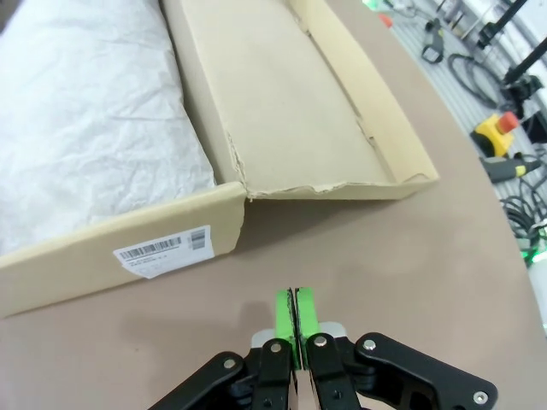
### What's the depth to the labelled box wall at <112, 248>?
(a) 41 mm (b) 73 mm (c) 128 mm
(c)

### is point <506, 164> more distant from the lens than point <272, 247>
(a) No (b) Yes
(b)

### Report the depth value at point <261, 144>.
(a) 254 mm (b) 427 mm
(a)

